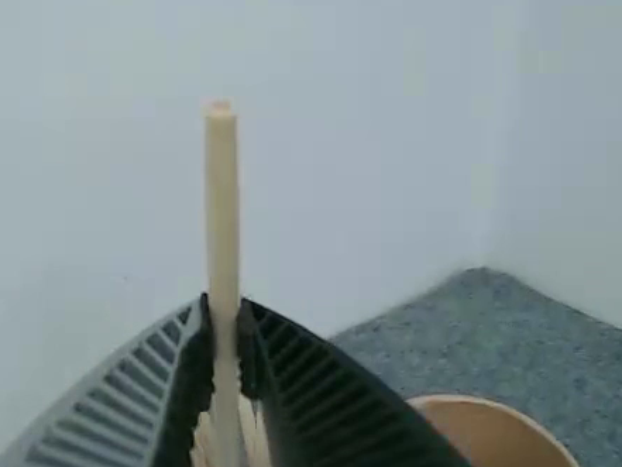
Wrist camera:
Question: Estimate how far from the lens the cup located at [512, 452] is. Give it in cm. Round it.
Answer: 24 centimetres

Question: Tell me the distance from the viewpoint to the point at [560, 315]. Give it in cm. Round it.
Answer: 64 centimetres

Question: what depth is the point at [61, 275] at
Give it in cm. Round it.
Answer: 39 centimetres

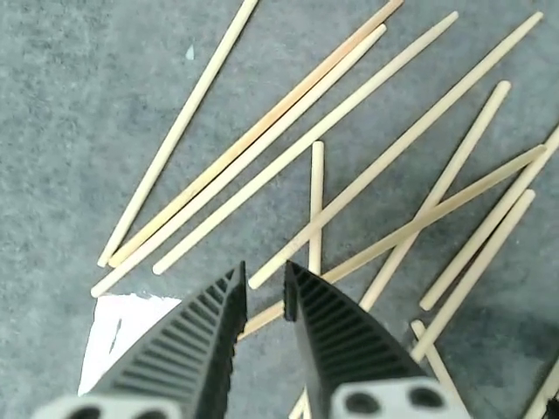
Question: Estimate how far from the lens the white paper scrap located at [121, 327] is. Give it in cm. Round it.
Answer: 19 centimetres

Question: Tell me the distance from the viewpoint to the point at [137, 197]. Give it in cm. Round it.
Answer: 19 centimetres

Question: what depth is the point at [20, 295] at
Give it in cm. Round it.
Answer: 19 centimetres

